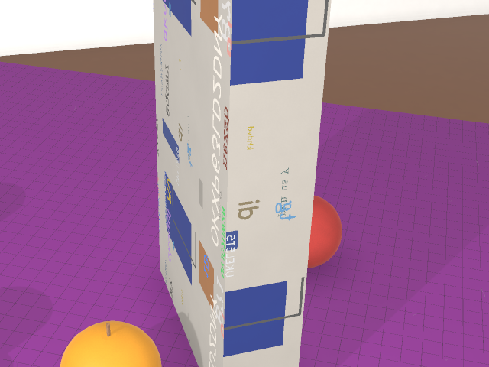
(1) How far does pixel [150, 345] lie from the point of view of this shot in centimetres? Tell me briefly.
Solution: 55.0 centimeters.
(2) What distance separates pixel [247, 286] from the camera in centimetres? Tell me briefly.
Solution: It's 50.4 centimeters away.
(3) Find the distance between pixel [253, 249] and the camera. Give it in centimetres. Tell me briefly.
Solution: I'd say 49.1 centimeters.
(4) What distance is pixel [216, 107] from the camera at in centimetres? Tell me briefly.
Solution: Estimated at 46.1 centimeters.
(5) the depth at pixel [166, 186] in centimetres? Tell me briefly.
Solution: Pixel [166, 186] sits about 63.6 centimeters away.
